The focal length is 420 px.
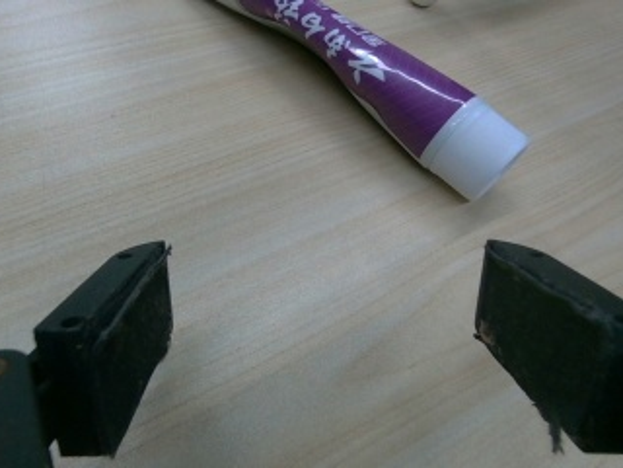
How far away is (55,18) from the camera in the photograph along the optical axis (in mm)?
174

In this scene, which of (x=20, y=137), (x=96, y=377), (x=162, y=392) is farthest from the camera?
(x=20, y=137)

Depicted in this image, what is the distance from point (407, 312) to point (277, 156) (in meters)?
0.07

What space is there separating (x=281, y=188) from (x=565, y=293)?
0.10 meters

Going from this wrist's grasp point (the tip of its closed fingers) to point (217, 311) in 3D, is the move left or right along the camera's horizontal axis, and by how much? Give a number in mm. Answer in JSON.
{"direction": "left", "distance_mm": 32}

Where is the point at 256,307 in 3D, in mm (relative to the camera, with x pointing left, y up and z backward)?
(16, -21, -123)

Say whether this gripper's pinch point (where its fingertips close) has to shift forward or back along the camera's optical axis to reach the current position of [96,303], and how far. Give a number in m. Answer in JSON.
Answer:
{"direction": "back", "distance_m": 0.049}

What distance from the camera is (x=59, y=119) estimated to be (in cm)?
14.6

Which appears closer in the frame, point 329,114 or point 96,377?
point 96,377

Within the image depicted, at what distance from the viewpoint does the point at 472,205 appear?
0.16 meters

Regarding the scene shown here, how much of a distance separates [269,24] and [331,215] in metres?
0.09

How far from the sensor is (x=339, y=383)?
0.381 ft

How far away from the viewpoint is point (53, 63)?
160mm

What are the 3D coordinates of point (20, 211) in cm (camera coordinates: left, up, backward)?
(9.0, 0.7, -12.6)

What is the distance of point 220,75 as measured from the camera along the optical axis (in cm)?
17.1

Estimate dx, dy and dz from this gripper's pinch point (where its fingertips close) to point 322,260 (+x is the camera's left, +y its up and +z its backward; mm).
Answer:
(1, -1, -21)

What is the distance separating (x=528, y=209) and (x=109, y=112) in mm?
159

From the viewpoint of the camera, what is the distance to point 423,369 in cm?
12.2

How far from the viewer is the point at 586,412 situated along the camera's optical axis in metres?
0.07

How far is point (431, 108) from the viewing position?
14.5cm

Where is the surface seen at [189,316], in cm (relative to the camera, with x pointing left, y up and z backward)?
(3.5, -2.3, -11.8)

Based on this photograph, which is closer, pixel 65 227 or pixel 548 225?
pixel 65 227

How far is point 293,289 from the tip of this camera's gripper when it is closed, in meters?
0.02

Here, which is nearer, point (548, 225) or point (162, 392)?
point (162, 392)

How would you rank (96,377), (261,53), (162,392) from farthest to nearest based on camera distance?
(261,53) > (162,392) > (96,377)

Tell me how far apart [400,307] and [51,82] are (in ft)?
0.49

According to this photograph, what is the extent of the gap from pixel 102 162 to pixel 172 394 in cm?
8.1
